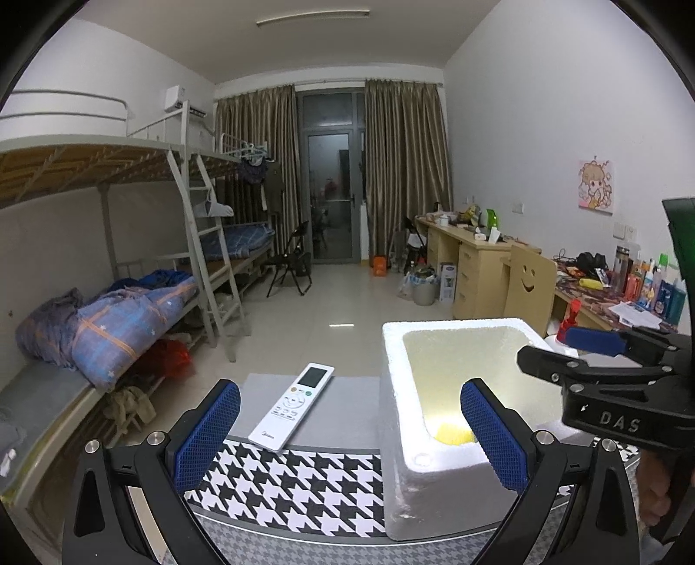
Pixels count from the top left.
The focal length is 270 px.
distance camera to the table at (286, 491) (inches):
9.6
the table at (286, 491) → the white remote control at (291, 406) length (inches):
5.1
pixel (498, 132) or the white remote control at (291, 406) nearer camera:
white remote control at (291, 406)
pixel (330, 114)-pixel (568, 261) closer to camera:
pixel (568, 261)
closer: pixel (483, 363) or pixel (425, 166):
pixel (483, 363)
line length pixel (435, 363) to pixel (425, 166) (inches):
143.7
